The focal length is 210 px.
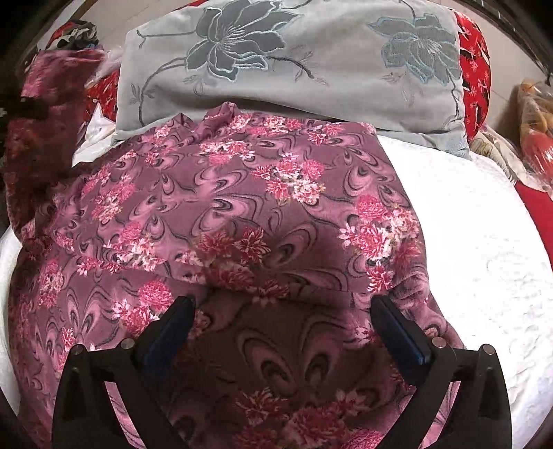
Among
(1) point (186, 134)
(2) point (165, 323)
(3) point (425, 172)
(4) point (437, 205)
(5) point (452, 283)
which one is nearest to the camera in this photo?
(2) point (165, 323)

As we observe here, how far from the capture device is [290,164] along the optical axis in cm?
18.6

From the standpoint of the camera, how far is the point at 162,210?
15.2 cm

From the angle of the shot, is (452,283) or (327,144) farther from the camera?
(327,144)

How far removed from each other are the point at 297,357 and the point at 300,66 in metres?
0.321

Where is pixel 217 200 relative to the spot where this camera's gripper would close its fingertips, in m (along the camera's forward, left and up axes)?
(0.025, 0.048, 0.063)

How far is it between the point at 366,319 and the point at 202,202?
141 millimetres

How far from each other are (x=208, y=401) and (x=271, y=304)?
6.7cm

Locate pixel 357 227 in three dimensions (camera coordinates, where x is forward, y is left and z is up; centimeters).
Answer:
(14.0, -5.3, 0.6)

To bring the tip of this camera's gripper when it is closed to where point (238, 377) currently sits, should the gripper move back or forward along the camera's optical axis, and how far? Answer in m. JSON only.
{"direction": "back", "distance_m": 0.038}

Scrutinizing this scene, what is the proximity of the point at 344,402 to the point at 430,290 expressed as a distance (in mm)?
90

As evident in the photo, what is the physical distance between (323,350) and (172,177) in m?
0.193

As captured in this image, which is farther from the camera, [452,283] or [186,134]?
[186,134]

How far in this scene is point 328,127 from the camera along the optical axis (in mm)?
221

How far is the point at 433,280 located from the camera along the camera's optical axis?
0.117 metres

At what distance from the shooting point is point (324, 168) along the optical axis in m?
0.180

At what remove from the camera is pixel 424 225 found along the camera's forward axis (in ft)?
0.483

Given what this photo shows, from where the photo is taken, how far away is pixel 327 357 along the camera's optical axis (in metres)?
0.097

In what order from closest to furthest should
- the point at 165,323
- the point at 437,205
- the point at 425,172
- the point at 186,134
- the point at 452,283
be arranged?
1. the point at 165,323
2. the point at 452,283
3. the point at 437,205
4. the point at 425,172
5. the point at 186,134

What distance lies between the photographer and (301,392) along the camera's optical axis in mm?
86

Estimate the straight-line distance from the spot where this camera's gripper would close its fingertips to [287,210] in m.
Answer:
0.058

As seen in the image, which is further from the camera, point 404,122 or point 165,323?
point 404,122

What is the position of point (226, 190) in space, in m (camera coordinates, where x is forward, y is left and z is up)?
(0.165, 0.044, 0.037)

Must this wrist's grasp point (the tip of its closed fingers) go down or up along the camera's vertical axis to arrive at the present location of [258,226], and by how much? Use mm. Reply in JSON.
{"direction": "up", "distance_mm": 43}

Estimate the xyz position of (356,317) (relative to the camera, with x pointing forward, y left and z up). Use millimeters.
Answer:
(109, -44, -47)

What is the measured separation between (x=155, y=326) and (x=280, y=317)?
6.7 centimetres

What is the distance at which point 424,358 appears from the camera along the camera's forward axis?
55mm
